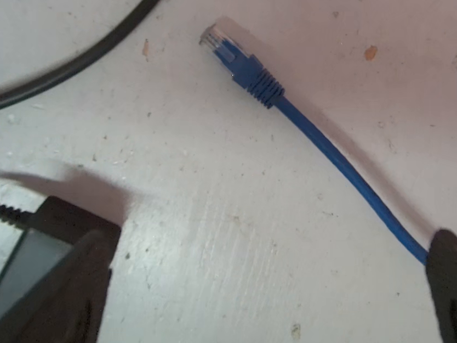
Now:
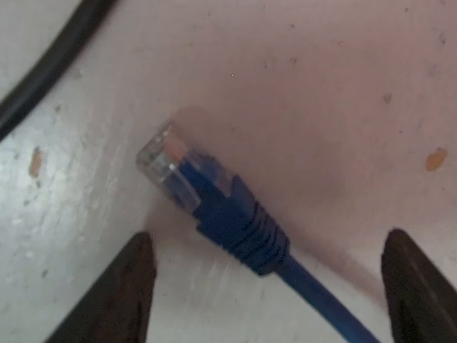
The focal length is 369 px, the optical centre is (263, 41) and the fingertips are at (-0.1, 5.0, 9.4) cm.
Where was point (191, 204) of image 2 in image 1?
[229, 58]
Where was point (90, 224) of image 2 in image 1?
[173, 85]
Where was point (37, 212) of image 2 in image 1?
[146, 76]
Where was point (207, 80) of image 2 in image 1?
[233, 3]
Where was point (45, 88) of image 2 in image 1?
[152, 5]
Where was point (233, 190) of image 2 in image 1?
[251, 57]
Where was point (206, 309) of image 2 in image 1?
[239, 145]
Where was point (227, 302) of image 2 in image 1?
[251, 141]
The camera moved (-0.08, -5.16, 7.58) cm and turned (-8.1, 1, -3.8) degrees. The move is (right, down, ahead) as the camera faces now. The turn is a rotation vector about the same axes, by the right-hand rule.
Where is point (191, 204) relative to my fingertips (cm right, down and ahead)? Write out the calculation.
Same point in image 1: (229, 58)
Lens distortion: small
Corrected for the turn = (229, 58) rotated by (8.1, -1, 3.8) degrees = (223, 3)
Disparity in y = 3 - 204 = -201 px
Pixels from centre = 3 - 41 = -38 px
Depth = (focal length * move down - pixels from centre * move ahead) / disparity = (369 * (-5.16) - (-38) * 7.58) / (-201) = (-1904.04 - (-288.04)) / (-201) = -1616 / (-201) = 8.0 cm
Right of the camera: about -1.5 cm
Down from the camera: about 3.3 cm
From the fingertips = (right, down, depth) - fingertips = (-1.5, 3.3, 8.0) - (-0.1, 5.0, 9.4) = (-1.4, -1.7, -1.4) cm
Between the fingers? no
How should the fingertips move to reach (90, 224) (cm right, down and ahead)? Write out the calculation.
Same point in image 1: (173, 85)
Lens distortion: small
Corrected for the turn = (173, 85) rotated by (8.1, -1, 3.8) degrees = (166, 26)
Disparity in y = 26 - 224 = -198 px
Pixels from centre = 26 - 41 = -15 px
Depth = (focal length * move down - pixels from centre * move ahead) / disparity = (369 * (-5.16) - (-15) * 7.58) / (-198) = (-1904.04 - (-113.7)) / (-198) = -1790.34 / (-198) = 9.0 cm
Right of the camera: about -4.2 cm
Down from the camera: about 4.2 cm
From the fingertips = (right, down, depth) - fingertips = (-4.2, 4.2, 9.0) - (-0.1, 5.0, 9.4) = (-4.1, -0.8, -0.4) cm
Between the fingers? maybe
